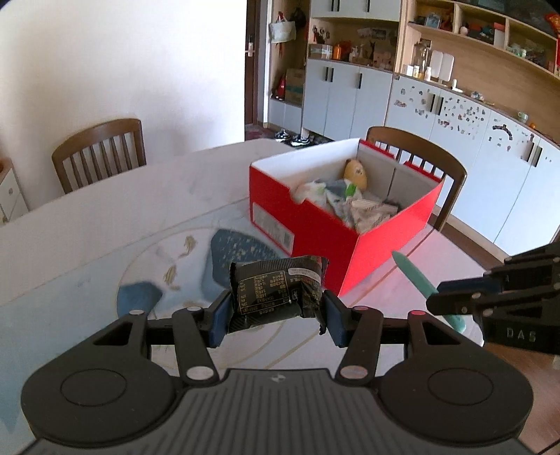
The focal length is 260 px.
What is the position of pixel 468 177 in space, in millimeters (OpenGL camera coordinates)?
(1411, 410, -1531)

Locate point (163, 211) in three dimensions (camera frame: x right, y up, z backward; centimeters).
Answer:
(-21.8, 4.2, -47.1)

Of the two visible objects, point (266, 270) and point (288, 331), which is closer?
point (266, 270)

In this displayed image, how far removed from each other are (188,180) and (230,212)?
0.539 feet

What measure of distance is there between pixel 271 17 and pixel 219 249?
3.172 m

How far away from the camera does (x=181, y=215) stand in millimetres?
462

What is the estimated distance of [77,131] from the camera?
0.878 metres

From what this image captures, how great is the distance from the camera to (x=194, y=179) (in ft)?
1.862

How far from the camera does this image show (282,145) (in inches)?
29.42

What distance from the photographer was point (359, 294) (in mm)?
344

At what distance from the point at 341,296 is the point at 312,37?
2753 mm

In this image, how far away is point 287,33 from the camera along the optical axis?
2.401m

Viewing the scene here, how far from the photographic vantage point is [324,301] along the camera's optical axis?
127 mm

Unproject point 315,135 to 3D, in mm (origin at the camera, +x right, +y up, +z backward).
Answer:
(418, 1080, -2727)

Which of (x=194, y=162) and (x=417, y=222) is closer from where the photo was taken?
(x=417, y=222)

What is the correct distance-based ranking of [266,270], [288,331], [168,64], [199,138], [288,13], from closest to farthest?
1. [266,270]
2. [288,331]
3. [168,64]
4. [199,138]
5. [288,13]

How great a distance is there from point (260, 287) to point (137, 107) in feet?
4.160

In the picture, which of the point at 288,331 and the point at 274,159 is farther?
the point at 274,159

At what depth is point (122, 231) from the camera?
418 millimetres

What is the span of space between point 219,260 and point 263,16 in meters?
3.225

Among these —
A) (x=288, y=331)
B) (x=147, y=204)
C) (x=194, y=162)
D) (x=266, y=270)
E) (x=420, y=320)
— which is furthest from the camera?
(x=194, y=162)

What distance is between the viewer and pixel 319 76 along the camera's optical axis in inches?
87.90

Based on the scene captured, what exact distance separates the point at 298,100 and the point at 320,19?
98.1 centimetres
